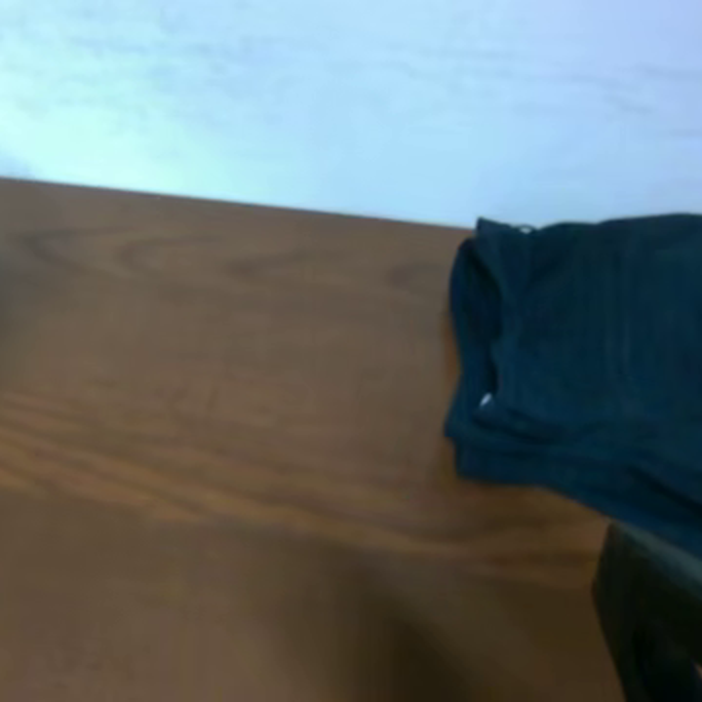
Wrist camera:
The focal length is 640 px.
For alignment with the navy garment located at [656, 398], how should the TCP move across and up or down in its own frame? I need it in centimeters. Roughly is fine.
24 right, 13 down
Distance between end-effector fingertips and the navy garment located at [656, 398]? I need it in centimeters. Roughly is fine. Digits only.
40
